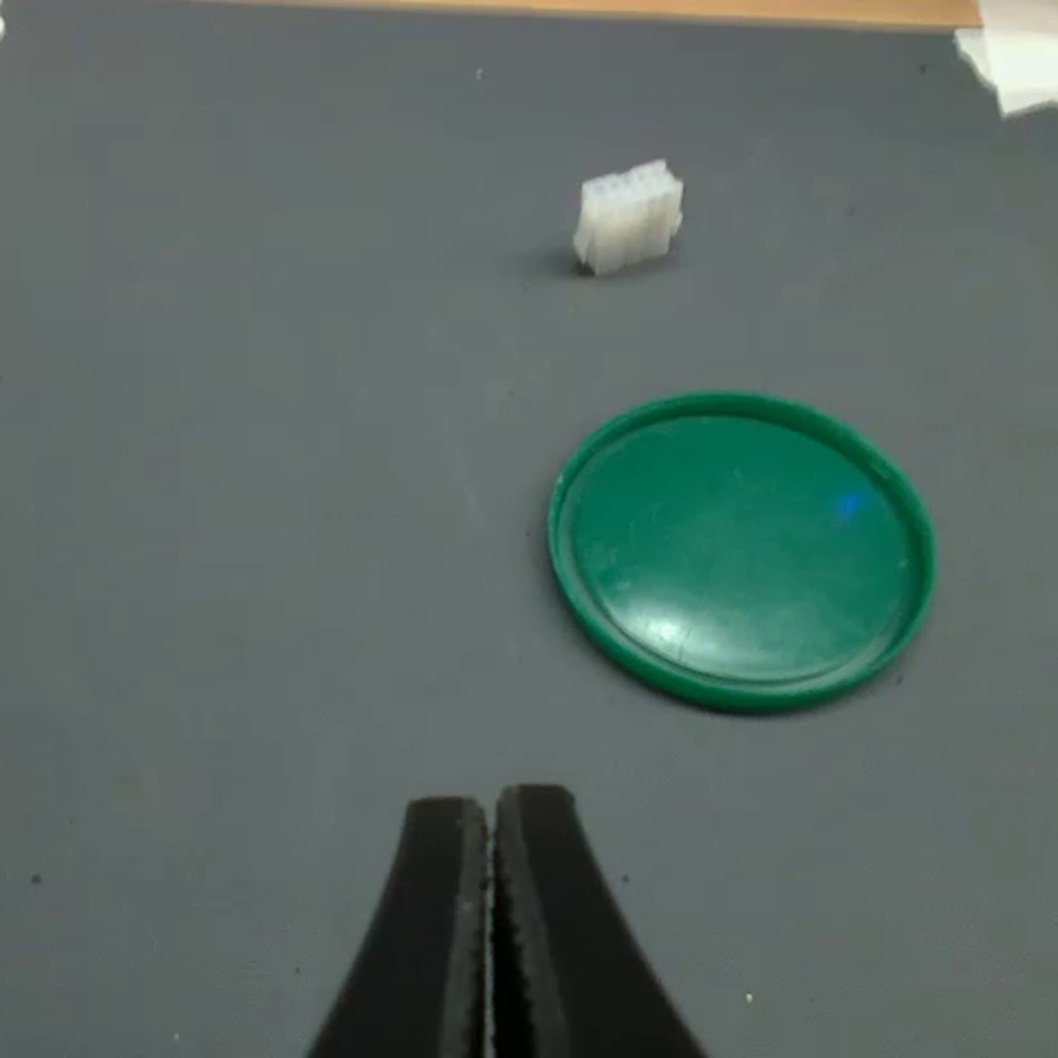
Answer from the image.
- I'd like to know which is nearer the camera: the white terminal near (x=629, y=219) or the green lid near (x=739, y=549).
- Pretty sure it's the green lid.
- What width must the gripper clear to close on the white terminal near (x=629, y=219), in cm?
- Somewhere near 3.0 cm.
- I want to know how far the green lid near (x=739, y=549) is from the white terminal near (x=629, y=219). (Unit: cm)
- That's roughly 10.3 cm.
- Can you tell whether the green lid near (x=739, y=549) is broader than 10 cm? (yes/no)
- No
